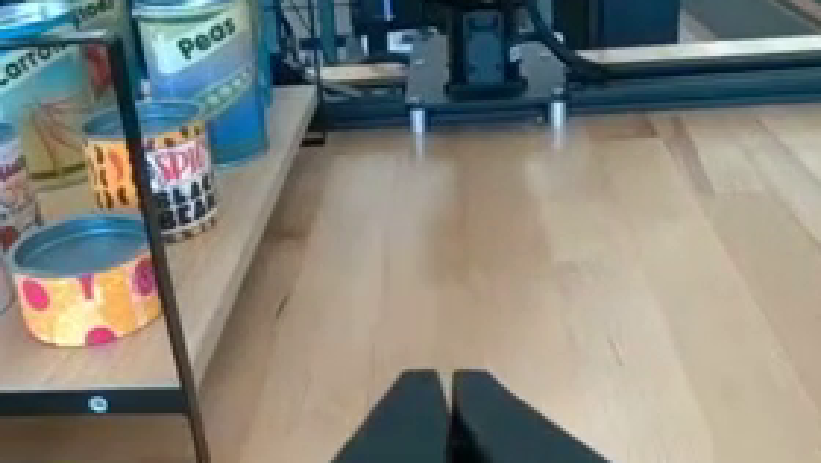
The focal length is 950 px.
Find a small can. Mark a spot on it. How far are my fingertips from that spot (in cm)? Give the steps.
Where the fingertips would meet: at (461, 417), depth ≈ 10.9 cm
Small can: at (80, 259), depth ≈ 40.2 cm
Forward = object depth − fingertip depth = 40.2 − 10.9 = 29.3 cm
Right of the fingertips ≈ -13.2 cm
Down from the fingertips ≈ -1.7 cm
Total distance = √(forward² + right² + down²) = √(29.3² + (-13.2)² + (-1.7)²) = 32.2 cm
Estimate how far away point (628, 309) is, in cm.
47.5
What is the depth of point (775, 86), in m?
0.73
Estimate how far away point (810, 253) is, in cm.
50.8
